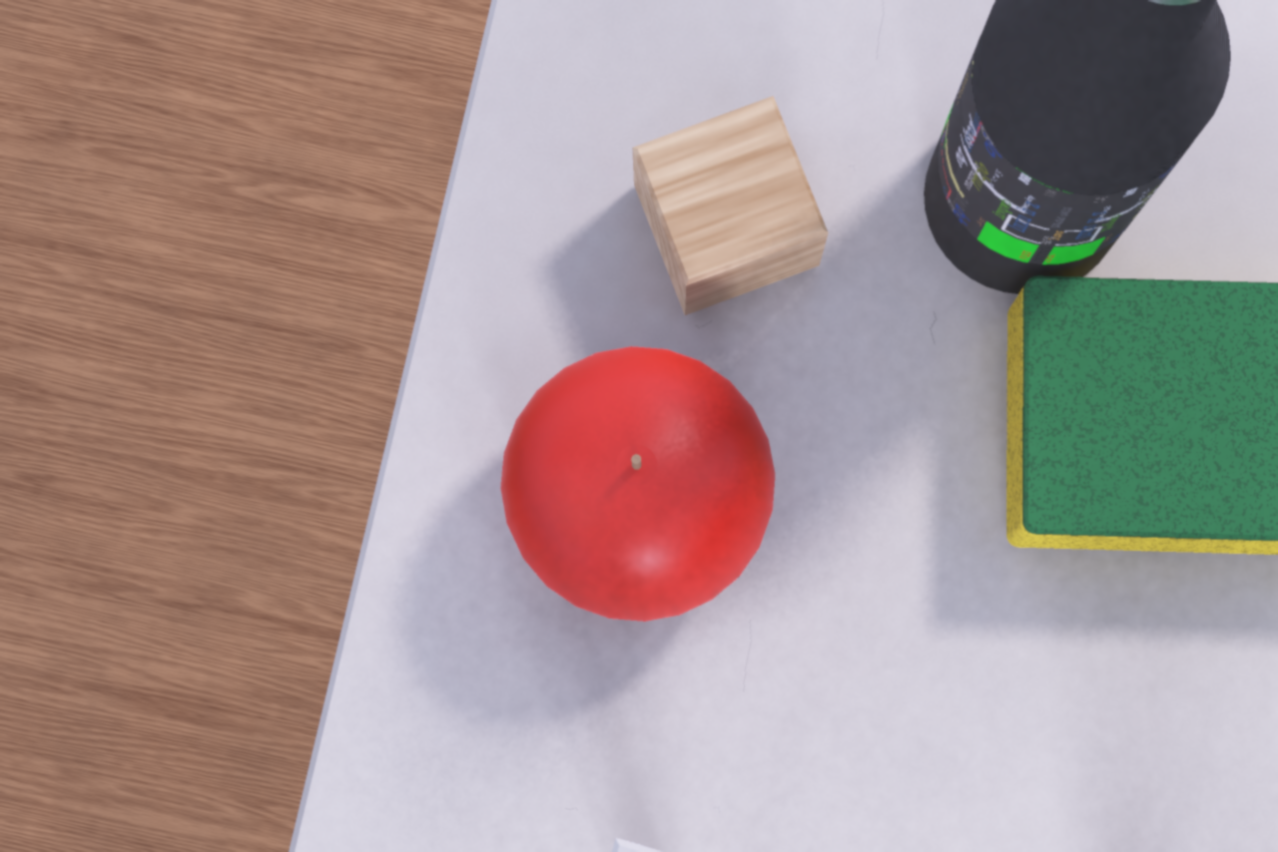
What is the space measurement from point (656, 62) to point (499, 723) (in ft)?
0.67

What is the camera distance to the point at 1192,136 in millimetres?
581

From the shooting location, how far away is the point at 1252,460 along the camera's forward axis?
2.196 feet

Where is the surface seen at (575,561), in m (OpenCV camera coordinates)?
(-0.017, 0.036, 0.646)

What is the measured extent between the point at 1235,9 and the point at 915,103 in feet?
0.33

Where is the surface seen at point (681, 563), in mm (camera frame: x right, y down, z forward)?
(11, 37, 644)

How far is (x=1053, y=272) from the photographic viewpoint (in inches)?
27.15

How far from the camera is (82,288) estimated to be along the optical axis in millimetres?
1647

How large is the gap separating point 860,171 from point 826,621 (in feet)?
0.45

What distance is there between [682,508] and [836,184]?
0.14 m

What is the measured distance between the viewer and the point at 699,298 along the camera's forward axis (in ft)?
2.30

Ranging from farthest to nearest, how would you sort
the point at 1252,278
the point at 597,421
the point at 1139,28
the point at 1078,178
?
the point at 1252,278 > the point at 597,421 > the point at 1078,178 > the point at 1139,28

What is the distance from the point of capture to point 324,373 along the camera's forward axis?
5.367 feet

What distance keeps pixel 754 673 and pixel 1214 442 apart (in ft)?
0.48

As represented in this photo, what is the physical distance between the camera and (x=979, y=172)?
2.074ft

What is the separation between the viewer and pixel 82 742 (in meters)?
1.60

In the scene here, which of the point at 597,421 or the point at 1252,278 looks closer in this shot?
the point at 597,421

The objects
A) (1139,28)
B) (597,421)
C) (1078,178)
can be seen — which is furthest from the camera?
(597,421)

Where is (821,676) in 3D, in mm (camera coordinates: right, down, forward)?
(53, 73, 699)

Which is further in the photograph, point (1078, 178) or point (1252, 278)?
point (1252, 278)

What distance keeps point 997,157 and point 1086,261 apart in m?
0.09

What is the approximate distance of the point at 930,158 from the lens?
2.377 feet

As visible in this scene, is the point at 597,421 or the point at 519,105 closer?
the point at 597,421
